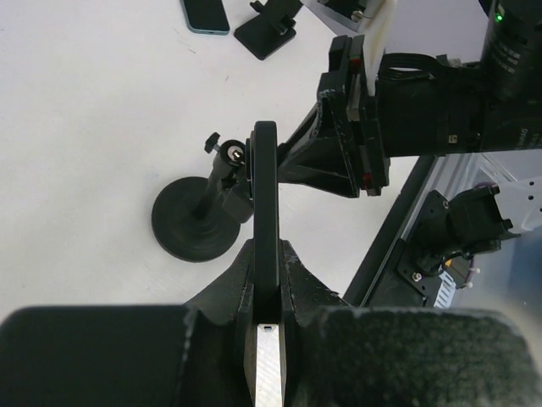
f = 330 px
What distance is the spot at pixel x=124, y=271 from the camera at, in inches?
14.6 inches
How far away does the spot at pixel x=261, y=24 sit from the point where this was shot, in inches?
22.6 inches
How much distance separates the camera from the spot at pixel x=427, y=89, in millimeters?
199 millimeters
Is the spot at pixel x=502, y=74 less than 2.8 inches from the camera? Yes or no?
no
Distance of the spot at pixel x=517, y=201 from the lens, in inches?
16.4 inches
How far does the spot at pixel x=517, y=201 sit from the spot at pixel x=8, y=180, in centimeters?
60.0 centimeters
